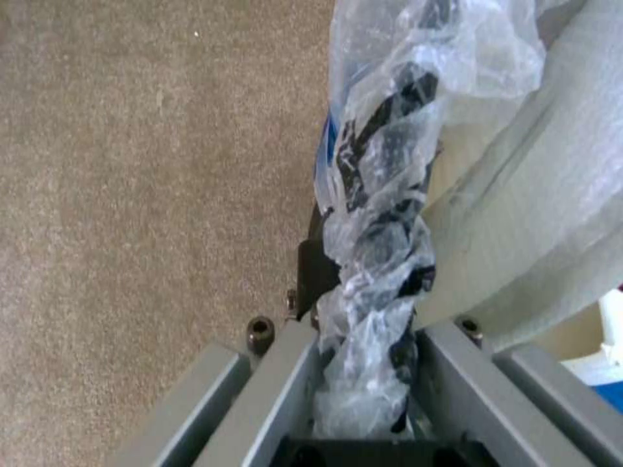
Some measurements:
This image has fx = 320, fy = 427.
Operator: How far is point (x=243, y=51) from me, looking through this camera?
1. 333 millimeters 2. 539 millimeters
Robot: 1.
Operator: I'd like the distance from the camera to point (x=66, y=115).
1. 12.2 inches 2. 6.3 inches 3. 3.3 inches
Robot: 1.
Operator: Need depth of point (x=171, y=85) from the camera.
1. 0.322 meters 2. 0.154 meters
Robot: 1.
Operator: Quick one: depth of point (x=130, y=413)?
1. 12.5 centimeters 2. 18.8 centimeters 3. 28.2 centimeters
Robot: 3.
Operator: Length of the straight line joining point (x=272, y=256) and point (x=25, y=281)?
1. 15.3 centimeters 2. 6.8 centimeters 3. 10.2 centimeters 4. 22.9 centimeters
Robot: 4.
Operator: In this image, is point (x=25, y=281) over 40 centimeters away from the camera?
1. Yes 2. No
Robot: 2.
